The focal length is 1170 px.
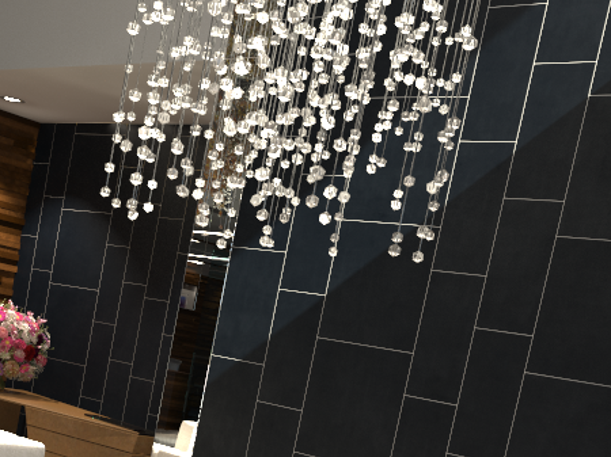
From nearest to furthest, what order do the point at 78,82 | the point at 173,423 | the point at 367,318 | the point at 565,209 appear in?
the point at 565,209 < the point at 367,318 < the point at 173,423 < the point at 78,82

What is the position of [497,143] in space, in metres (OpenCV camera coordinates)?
(0.80, -0.33, 5.32)

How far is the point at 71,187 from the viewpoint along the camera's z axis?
909cm

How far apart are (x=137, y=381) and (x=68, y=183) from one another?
5.79 ft

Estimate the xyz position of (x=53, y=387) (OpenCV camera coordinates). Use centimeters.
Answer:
(-191, 116, 881)

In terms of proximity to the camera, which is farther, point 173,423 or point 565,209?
point 173,423

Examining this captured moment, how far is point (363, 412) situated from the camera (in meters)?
5.43

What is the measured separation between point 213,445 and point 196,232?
1.14 meters

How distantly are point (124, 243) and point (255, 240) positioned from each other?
9.02 feet

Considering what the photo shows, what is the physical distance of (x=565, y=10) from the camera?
5.27 meters

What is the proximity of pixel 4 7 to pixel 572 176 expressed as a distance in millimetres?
4189

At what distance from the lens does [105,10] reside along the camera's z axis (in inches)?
281

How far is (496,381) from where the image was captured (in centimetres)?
506

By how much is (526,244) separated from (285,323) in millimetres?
1280

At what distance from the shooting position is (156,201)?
334 inches

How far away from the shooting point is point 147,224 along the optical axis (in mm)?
8489

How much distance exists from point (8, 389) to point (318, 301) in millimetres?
3793

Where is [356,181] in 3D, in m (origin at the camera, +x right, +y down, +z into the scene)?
(0.23, -0.21, 5.75)

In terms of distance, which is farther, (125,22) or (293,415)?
(125,22)

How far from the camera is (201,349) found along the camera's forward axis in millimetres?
6146

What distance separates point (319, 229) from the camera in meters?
5.82

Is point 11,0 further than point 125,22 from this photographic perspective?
Yes

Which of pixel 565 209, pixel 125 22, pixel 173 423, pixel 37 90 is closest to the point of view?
pixel 565 209
